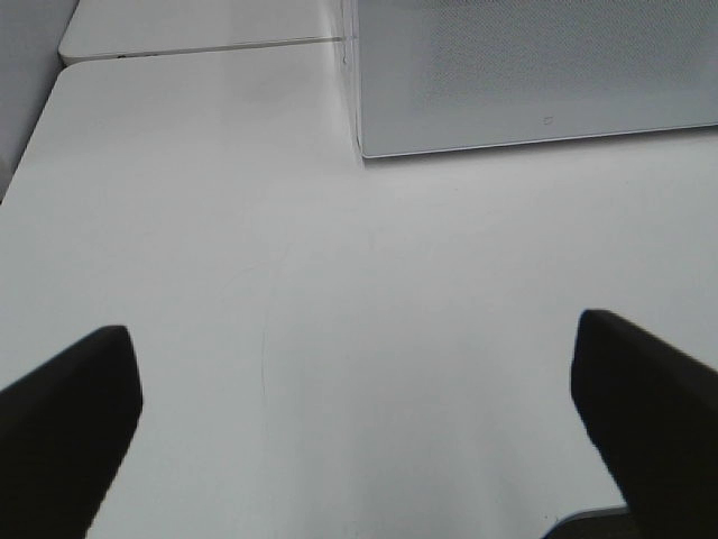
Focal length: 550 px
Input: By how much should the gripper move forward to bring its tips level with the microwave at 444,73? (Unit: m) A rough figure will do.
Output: Something like 0.38 metres.
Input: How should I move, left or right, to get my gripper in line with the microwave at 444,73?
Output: Right, as far as I can tell.
